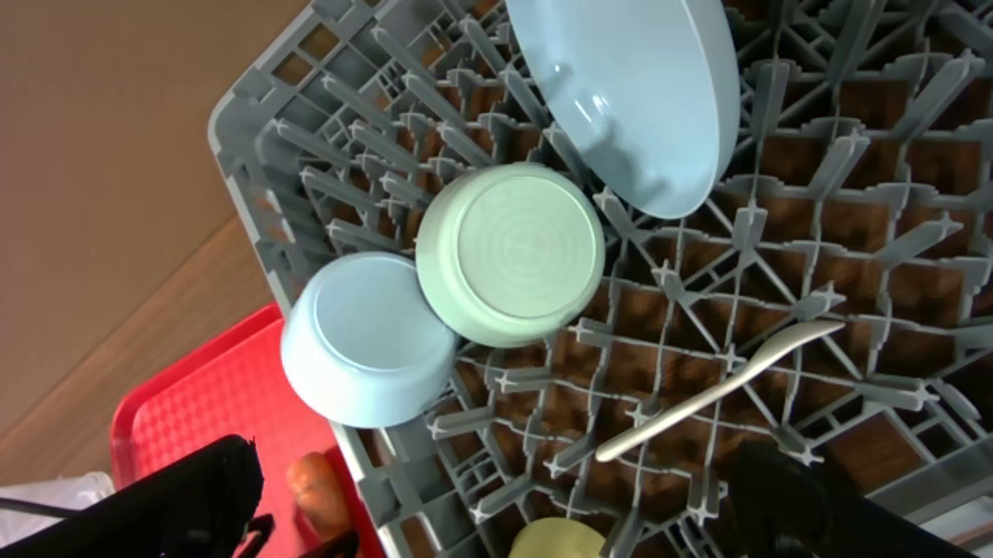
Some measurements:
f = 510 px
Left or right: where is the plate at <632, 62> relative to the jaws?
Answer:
right
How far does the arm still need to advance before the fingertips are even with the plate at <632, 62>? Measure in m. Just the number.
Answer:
0.221
